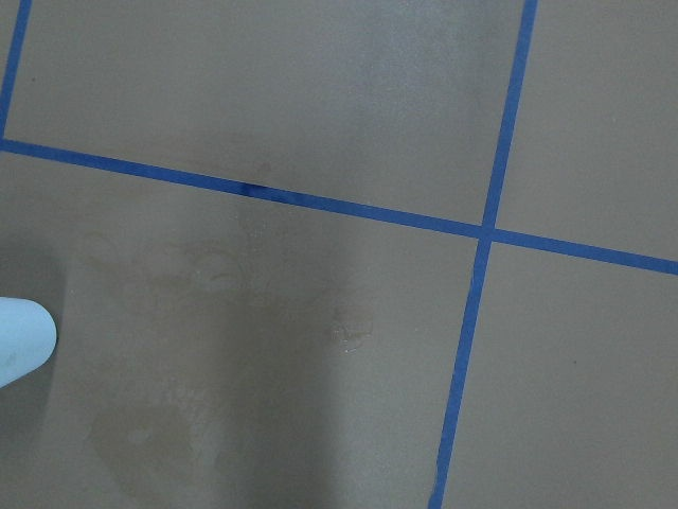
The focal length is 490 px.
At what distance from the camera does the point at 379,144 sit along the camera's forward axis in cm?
38.2

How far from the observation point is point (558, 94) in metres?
0.376

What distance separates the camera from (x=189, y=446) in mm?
385

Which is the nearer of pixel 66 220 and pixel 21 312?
pixel 21 312

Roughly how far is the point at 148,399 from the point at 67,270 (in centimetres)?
12.2

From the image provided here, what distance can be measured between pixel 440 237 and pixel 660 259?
0.167 metres

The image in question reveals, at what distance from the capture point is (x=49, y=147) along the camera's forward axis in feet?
1.298

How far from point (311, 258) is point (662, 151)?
0.921 ft

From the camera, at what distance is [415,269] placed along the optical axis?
38.0 centimetres

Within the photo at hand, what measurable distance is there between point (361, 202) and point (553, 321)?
0.173 m

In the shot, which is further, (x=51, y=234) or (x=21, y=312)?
(x=51, y=234)

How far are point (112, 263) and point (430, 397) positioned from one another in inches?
10.73

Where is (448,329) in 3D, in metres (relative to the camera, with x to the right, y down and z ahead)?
(0.084, 0.059, 0.378)

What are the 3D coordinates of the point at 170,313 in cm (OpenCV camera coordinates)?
(-13.4, 4.8, 38.8)

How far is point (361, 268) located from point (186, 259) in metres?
0.139

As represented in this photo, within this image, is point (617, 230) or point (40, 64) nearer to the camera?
point (617, 230)

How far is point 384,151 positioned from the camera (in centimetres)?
38.2

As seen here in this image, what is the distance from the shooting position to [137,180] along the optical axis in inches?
15.41

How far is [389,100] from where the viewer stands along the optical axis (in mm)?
383

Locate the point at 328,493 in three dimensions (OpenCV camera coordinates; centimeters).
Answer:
(-0.8, 18.7, 38.0)

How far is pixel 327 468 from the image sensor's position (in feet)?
1.247
